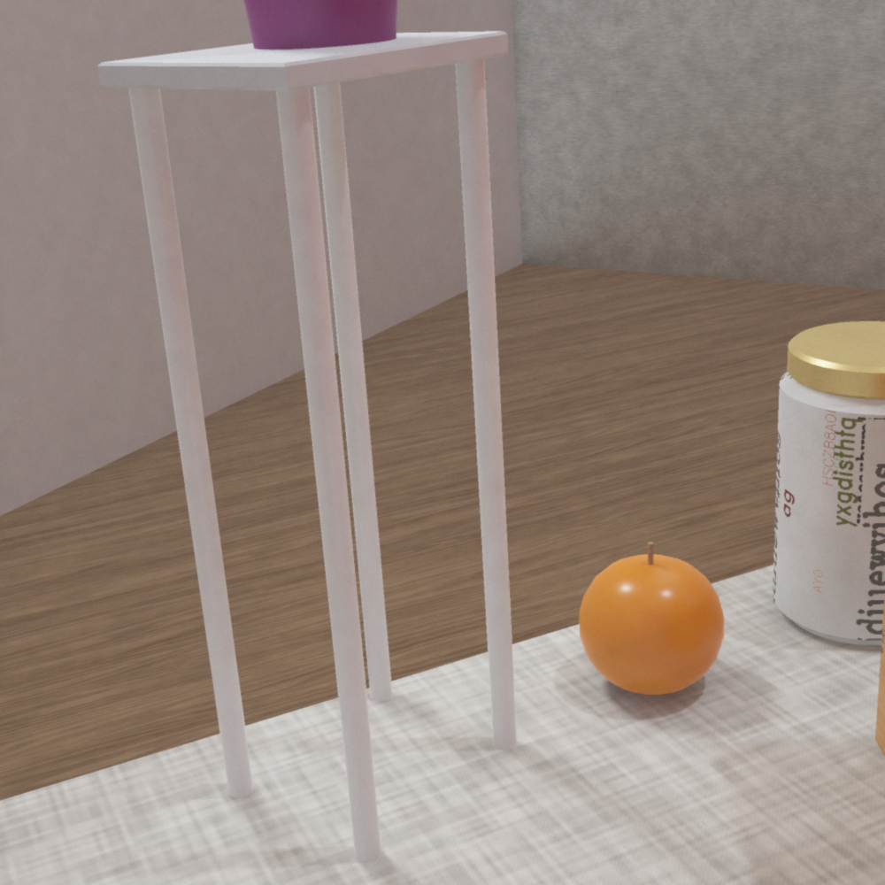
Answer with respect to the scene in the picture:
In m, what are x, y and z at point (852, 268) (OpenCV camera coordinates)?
(1.239, -0.525, 3.937)

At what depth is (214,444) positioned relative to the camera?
9.849ft

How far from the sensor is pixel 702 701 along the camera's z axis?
57.7 centimetres

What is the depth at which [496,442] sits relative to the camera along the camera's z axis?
0.50 meters

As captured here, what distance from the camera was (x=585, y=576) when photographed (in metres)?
2.27

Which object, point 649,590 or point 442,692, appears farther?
point 442,692

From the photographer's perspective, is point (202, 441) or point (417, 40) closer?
point (417, 40)

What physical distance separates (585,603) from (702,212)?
3.71 meters

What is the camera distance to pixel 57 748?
6.112 feet

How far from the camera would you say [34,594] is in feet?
7.65

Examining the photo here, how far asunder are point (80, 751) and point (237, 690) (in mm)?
1444

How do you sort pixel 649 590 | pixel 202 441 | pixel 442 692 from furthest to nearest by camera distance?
pixel 442 692, pixel 649 590, pixel 202 441

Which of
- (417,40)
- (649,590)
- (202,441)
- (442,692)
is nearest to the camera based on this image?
(417,40)

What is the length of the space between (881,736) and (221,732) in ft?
0.88

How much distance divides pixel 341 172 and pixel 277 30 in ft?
0.28

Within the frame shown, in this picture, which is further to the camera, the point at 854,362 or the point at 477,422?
the point at 854,362

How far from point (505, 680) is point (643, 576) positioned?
78 mm

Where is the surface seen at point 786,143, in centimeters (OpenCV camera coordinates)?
(103.2, -89.7, 391.4)

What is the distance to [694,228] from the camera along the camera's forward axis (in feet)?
13.63

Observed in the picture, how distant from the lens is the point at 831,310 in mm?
3736

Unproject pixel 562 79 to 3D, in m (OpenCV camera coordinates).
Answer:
(0.388, -1.174, 4.214)

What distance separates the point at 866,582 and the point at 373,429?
8.082 ft

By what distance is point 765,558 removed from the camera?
90.03 inches
